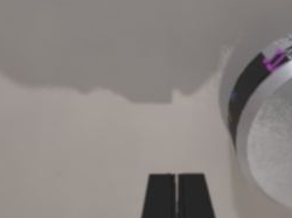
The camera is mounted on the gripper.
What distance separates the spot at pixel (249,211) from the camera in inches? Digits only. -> 7.9
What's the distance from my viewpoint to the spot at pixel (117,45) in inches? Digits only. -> 6.3
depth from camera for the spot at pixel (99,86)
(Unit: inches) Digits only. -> 6.8
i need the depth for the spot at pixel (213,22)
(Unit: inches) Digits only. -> 5.9
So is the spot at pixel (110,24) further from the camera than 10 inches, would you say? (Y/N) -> N
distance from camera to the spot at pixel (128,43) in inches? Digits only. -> 6.3
